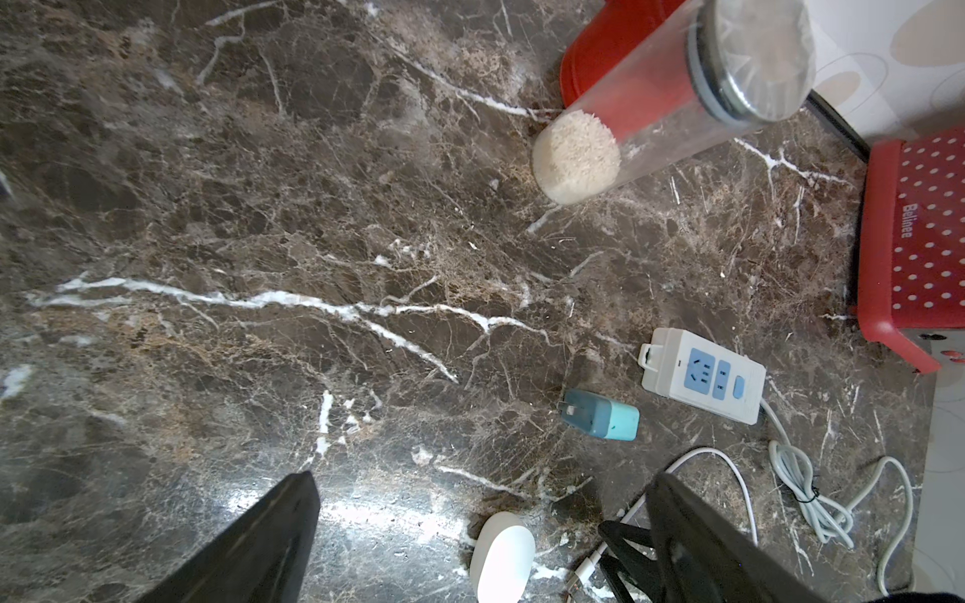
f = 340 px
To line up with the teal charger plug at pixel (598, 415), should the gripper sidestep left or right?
Right.
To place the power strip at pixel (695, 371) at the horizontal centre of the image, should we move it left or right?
Left.
